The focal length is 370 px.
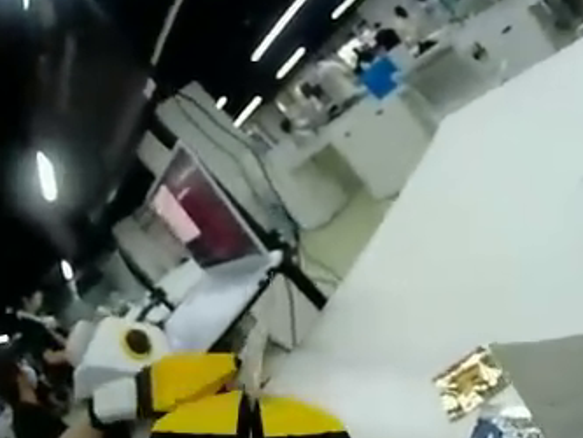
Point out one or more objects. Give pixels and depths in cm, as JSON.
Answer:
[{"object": "sachet", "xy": [466, 381], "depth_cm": 29.8}]

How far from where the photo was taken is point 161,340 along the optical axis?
267 mm

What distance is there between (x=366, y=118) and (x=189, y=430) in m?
2.786

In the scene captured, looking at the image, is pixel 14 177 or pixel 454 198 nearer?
pixel 454 198

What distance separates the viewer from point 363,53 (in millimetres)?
4873

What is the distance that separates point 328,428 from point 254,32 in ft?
17.313

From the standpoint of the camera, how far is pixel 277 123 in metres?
5.259

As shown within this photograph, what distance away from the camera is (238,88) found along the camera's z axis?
5126 mm

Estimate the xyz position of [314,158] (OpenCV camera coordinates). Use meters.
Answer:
(0.235, -0.613, 3.746)

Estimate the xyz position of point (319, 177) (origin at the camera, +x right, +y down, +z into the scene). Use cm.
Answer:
(28.9, -42.1, 378.7)

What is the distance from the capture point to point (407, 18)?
4.365 m

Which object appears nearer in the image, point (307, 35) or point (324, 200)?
point (324, 200)

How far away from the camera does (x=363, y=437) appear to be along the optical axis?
0.329 m

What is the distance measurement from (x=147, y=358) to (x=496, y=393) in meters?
0.288

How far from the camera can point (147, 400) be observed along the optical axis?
0.159 metres

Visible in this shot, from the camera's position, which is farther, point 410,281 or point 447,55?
point 447,55

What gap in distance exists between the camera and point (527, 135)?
567 mm

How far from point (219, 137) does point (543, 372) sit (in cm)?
469.2
